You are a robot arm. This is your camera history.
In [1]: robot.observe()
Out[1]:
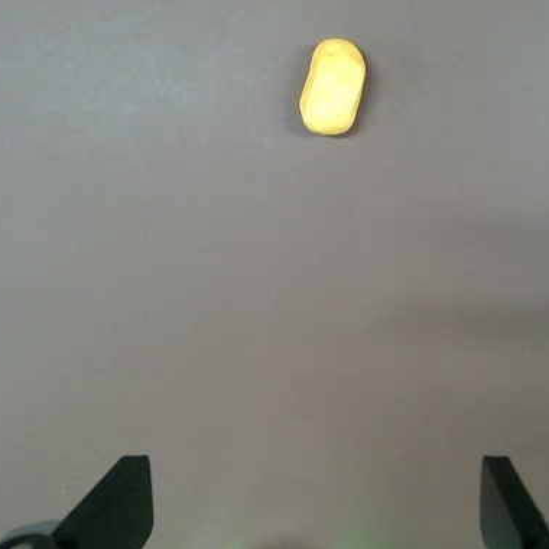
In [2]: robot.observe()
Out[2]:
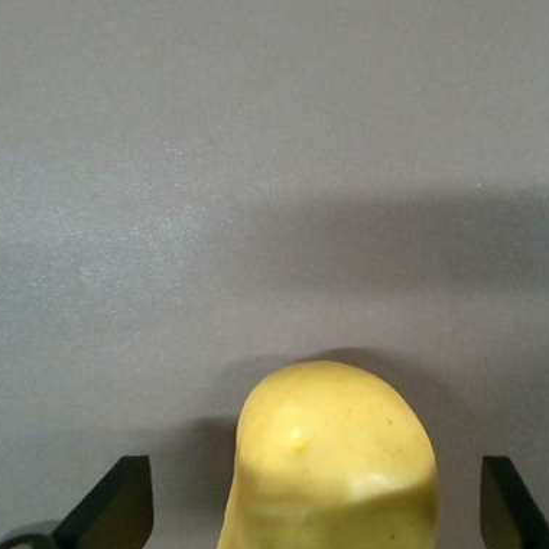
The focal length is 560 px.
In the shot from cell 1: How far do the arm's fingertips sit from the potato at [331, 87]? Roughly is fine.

Close to 18 in.

